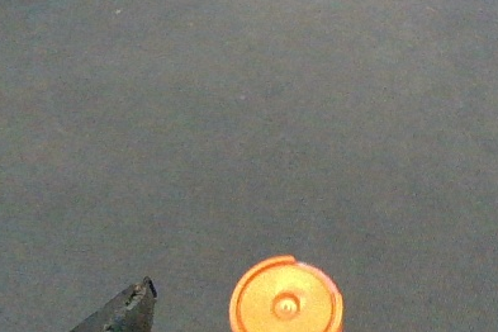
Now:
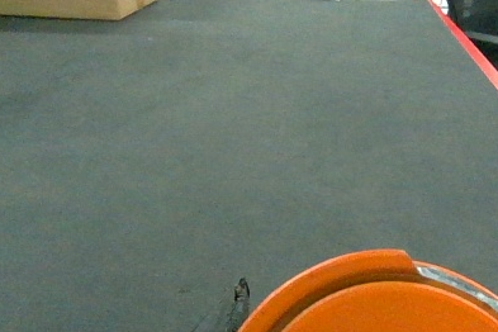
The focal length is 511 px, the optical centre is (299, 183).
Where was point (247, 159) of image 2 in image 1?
[362, 91]
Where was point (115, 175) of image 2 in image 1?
[171, 126]
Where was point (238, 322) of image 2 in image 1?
on the gripper
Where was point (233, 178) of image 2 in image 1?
[345, 133]
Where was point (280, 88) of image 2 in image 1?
out of view
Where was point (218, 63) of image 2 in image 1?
out of view
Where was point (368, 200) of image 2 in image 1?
out of view
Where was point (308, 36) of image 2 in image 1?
out of view
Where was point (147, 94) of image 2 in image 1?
out of view
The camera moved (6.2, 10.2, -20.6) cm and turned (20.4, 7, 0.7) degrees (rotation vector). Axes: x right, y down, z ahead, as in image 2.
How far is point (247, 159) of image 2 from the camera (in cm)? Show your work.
Same point in image 1: (362, 91)
Lens distortion: small
With the camera's turn undone = (362, 91) rotated by (-20.4, -7, -0.7) degrees = (299, 275)
Parallax in y = 275 - 159 = 116 px
Pixels from centre = 275 - 183 = 92 px
Depth = (focal length * move down - pixels from centre * move ahead) / parallax = (511 * 10.2 - 92 * (-20.6)) / 116 = (5212.2 - (-1895.2)) / 116 = 7107.4 / 116 = 61.3 cm
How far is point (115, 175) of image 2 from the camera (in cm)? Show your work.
Same point in image 1: (171, 126)
Lens distortion: small
With the camera's turn undone = (171, 126) rotated by (-20.4, -7, -0.7) degrees = (98, 315)
Parallax in y = 315 - 175 = 140 px
Pixels from centre = 315 - 183 = 132 px
Depth = (focal length * move down - pixels from centre * move ahead) / parallax = (511 * 10.2 - 132 * (-20.6)) / 140 = (5212.2 - (-2719.2)) / 140 = 7931.4 / 140 = 56.7 cm
